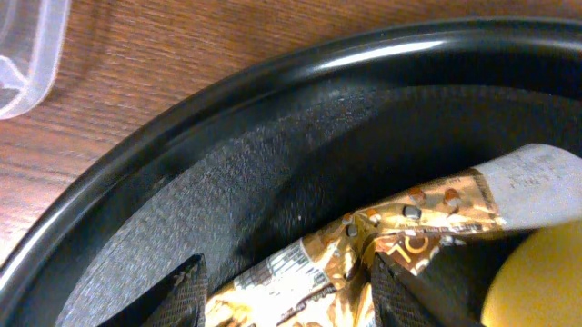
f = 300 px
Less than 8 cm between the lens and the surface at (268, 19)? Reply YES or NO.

NO

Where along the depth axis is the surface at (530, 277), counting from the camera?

about 9.8 cm

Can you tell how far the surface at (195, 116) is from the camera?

about 9.5 cm

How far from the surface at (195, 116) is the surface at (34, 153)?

about 6.4 cm

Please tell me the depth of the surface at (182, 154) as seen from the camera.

about 10.1 cm

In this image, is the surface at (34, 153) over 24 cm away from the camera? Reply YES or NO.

NO

